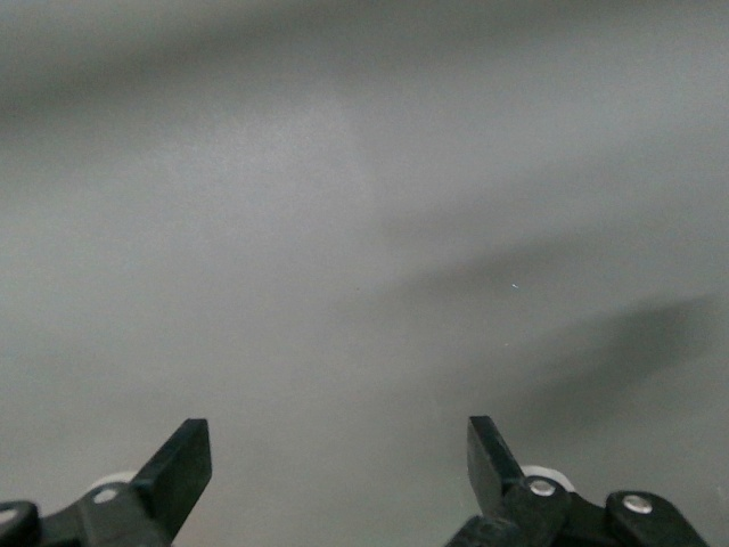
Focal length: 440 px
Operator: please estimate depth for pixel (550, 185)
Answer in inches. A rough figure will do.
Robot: 20 inches
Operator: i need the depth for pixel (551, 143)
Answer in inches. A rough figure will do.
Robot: 20 inches
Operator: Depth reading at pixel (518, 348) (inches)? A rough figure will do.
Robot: 22 inches
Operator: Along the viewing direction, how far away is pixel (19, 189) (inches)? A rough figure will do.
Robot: 20 inches
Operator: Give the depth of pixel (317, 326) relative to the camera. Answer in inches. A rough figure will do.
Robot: 22 inches
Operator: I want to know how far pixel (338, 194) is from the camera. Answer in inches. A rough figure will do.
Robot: 20 inches
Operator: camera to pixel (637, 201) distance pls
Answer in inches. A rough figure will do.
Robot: 20 inches
